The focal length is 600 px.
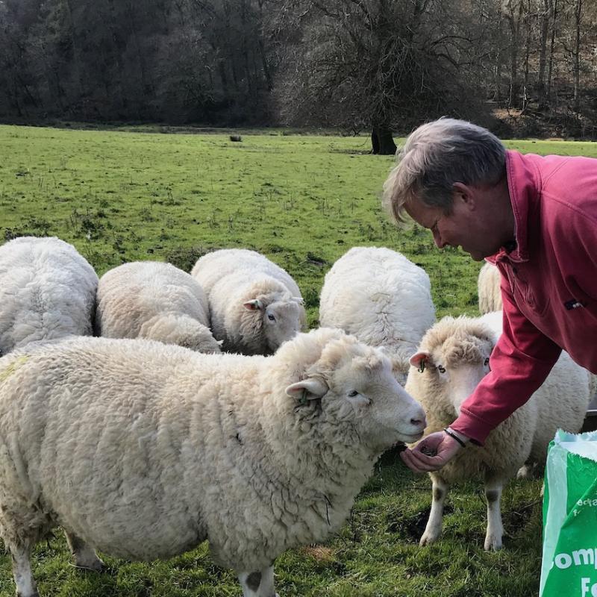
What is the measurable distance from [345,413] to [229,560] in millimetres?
980

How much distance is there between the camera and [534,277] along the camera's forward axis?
215 centimetres

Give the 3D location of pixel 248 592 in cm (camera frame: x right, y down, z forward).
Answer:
(-26, 154, 316)

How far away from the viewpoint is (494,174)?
1.99 m

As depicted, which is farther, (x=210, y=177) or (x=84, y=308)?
(x=210, y=177)

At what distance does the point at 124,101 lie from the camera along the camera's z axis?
64250mm

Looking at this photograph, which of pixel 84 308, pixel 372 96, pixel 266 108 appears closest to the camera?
pixel 84 308

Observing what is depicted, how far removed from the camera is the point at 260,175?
19469mm

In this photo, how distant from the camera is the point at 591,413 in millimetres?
5102

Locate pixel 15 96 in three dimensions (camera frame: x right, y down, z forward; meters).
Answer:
(-29.35, -20.92, 62.53)

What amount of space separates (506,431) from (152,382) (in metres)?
2.32

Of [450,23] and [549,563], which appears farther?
[450,23]

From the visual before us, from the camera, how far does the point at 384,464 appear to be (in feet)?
16.8

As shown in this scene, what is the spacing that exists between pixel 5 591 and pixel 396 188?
11.2ft

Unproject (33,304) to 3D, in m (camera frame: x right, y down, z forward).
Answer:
(-2.63, 0.06, 5.98)

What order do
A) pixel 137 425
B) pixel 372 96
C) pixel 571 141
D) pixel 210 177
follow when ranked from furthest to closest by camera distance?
pixel 571 141, pixel 372 96, pixel 210 177, pixel 137 425

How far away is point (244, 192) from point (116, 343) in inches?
520

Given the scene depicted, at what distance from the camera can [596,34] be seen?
50094 millimetres

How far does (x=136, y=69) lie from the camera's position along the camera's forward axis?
67.2 meters

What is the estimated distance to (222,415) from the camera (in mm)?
3117

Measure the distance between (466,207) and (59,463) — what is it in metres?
2.43

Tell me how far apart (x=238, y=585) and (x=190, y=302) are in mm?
3276

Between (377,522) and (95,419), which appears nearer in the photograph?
(95,419)
